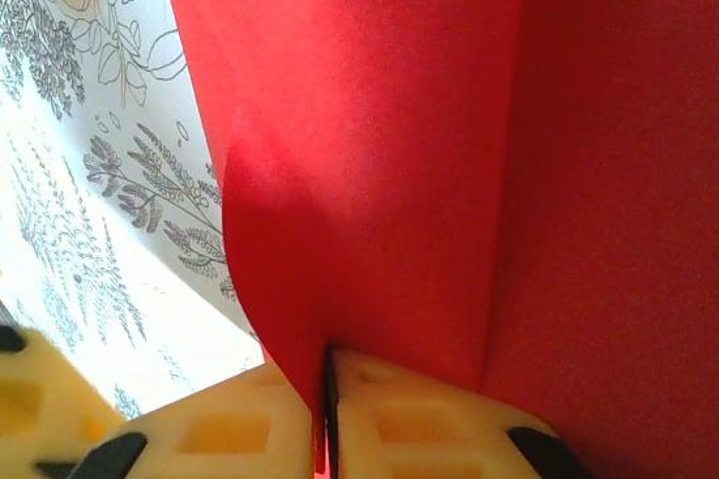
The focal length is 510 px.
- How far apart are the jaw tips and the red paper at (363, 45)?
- roughly 6.0 cm
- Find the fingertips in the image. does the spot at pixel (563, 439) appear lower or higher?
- lower
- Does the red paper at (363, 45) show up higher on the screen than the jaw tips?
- yes
